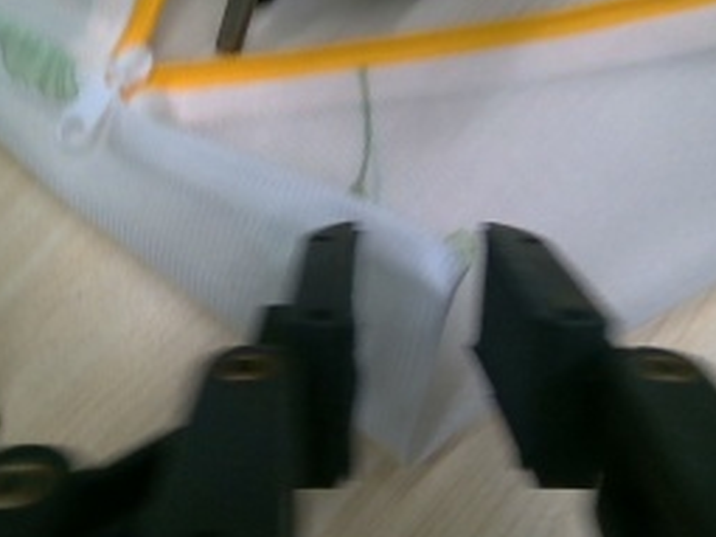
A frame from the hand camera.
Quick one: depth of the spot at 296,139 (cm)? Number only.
14.1
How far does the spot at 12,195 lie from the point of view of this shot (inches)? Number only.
5.5
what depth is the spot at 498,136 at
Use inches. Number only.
5.5
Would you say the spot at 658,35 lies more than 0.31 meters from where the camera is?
Nope
